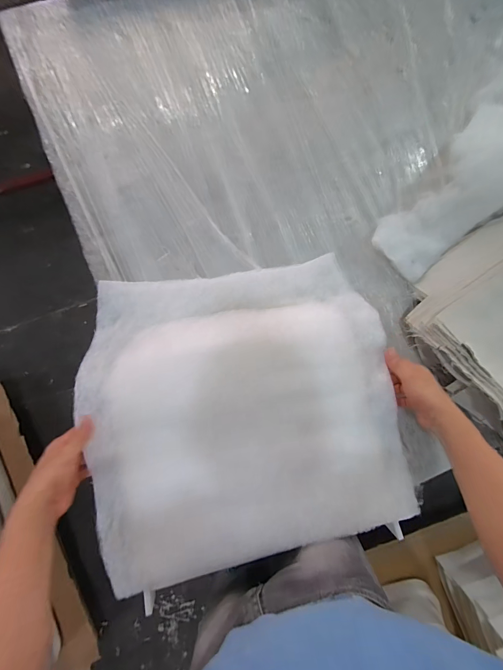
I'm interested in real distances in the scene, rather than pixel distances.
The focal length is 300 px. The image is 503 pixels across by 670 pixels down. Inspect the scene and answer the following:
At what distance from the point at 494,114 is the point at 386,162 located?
191 mm

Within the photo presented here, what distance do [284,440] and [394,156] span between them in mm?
627

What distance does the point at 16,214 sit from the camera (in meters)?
1.162

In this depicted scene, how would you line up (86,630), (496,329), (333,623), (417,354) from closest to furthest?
(333,623) < (496,329) < (417,354) < (86,630)

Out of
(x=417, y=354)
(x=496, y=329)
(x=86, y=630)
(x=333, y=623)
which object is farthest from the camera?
(x=86, y=630)

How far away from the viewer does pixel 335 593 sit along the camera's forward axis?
44.4cm

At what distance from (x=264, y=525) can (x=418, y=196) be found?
714 mm

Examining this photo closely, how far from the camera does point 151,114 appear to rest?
0.619 m

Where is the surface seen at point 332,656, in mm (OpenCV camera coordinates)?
(76, 299, 281)

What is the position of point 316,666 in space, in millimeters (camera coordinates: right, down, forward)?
(59, 298, 272)

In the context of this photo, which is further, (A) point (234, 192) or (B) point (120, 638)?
(B) point (120, 638)

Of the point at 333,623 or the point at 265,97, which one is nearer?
the point at 333,623

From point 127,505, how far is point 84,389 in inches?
8.20

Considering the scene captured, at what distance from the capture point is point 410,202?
0.631 meters

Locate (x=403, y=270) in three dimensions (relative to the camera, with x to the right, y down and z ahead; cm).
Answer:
(31.5, -13.4, 61.1)

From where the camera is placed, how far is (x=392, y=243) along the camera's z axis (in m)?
0.616

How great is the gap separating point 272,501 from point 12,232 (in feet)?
4.295

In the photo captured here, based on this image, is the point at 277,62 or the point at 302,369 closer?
the point at 302,369

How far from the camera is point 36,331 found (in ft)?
4.088

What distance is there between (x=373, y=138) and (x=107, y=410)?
74.6 centimetres

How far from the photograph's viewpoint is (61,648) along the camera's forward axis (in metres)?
1.052

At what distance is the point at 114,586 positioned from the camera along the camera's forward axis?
494 mm

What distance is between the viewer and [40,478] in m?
0.423
